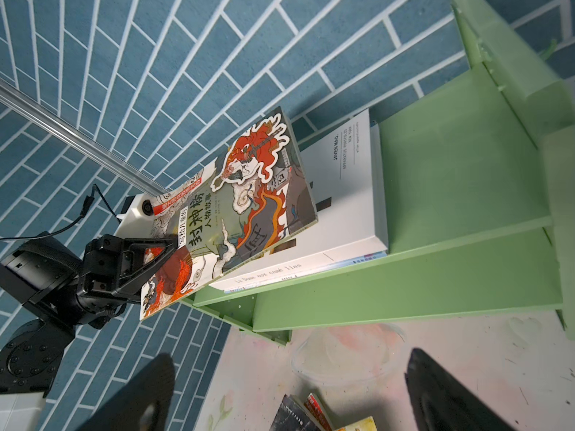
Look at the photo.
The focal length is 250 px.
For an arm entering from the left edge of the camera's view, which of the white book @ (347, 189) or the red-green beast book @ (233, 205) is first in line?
the red-green beast book
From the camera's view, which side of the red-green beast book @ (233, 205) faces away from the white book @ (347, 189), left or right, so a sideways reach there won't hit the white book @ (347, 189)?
left
